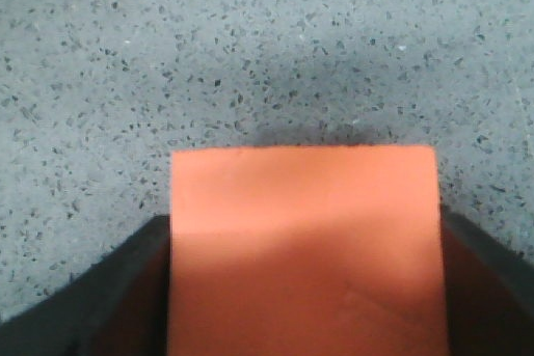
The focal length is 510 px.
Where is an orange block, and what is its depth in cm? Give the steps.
Location: (306, 299)
Endpoints: (171, 274), (443, 274)
Span in pixels = 443 − 171 = 272 px
True span ≈ 5.6 cm
Distance = focal length × true span / span in pixels = 510 × 5.6 / 272 = 10.5 cm
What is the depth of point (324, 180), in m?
0.110
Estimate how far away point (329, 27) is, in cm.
18.8
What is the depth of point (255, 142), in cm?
17.3
